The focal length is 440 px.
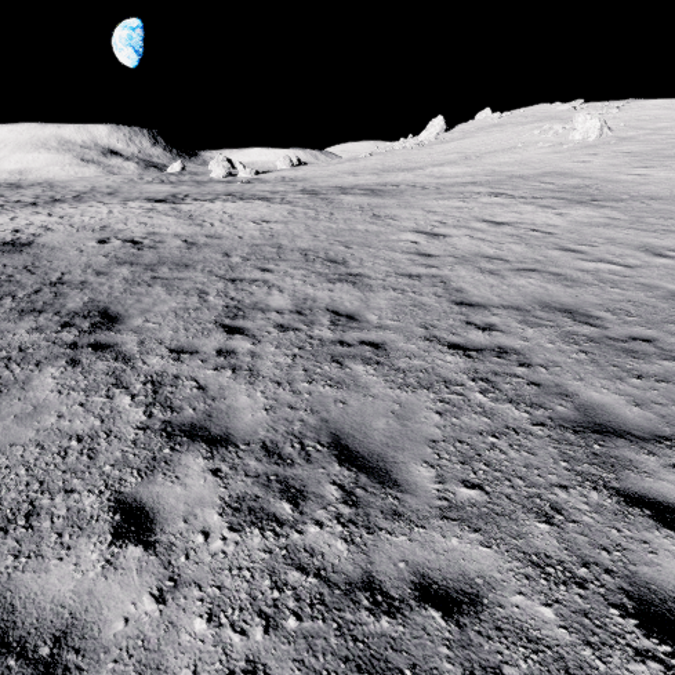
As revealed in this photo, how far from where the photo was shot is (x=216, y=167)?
59166 millimetres

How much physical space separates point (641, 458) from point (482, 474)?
1.54 m

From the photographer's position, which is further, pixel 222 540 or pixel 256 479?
pixel 256 479

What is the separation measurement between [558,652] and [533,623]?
176mm

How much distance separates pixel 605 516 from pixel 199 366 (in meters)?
4.71

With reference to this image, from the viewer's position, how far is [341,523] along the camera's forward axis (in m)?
3.48

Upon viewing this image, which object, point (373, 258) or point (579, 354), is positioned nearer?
point (579, 354)

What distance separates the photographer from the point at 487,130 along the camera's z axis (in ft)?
171

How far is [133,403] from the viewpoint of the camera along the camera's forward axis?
506 centimetres

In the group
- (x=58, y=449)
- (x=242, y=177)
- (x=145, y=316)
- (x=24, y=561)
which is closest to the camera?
(x=24, y=561)

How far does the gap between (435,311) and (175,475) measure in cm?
552

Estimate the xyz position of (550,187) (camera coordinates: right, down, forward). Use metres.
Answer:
(11.64, -8.34, 23.99)

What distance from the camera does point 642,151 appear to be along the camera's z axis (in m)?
32.0

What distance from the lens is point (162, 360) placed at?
20.1 ft

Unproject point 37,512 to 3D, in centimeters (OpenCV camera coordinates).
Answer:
(-236, 136, 352)

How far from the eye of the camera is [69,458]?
4138mm

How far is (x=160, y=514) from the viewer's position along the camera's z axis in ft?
11.6

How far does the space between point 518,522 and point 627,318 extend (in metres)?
5.83

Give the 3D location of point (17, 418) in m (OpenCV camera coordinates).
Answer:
(-3.46, 0.86, 4.75)

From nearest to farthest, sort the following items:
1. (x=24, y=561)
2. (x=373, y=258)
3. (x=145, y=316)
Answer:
(x=24, y=561)
(x=145, y=316)
(x=373, y=258)

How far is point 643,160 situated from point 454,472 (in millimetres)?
34041

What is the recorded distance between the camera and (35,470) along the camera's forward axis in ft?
13.1

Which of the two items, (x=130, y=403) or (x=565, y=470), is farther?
(x=130, y=403)
